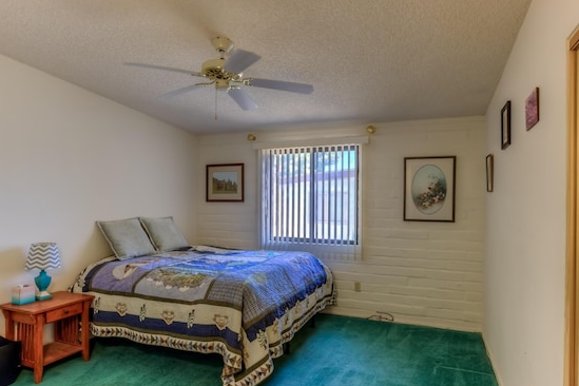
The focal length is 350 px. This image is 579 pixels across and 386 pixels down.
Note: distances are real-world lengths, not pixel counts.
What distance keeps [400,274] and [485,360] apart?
1267 millimetres

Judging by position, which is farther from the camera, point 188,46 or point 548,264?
point 188,46

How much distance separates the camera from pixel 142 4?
1.89 metres

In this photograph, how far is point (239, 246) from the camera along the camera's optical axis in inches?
194

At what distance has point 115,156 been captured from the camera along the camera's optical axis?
373 cm

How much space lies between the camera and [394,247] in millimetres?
4200

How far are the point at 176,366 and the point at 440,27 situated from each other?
3048mm

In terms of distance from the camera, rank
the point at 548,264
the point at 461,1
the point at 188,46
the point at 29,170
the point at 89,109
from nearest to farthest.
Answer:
1. the point at 548,264
2. the point at 461,1
3. the point at 188,46
4. the point at 29,170
5. the point at 89,109

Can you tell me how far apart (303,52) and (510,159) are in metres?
1.55

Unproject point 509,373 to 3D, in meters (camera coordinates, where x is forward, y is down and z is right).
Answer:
(2.27, 1.15, 1.40)

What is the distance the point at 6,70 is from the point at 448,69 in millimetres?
3347

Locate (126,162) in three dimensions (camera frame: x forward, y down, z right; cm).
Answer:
(388, -33, -180)

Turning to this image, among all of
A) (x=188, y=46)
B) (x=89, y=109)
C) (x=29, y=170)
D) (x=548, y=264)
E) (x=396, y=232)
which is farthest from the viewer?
(x=396, y=232)

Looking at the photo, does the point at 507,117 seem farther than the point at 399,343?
No

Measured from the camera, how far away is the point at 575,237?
3.88 feet

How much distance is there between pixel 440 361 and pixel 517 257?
1.41 meters

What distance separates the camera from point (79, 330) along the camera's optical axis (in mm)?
2975

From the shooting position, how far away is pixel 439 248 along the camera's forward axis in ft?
13.2

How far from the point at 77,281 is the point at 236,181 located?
2327mm

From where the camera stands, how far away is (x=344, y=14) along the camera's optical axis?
1954 millimetres

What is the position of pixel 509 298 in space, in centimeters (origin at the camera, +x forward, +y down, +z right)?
(230, 68, 142)

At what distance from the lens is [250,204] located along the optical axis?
4885mm

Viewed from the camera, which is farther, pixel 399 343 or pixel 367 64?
pixel 399 343
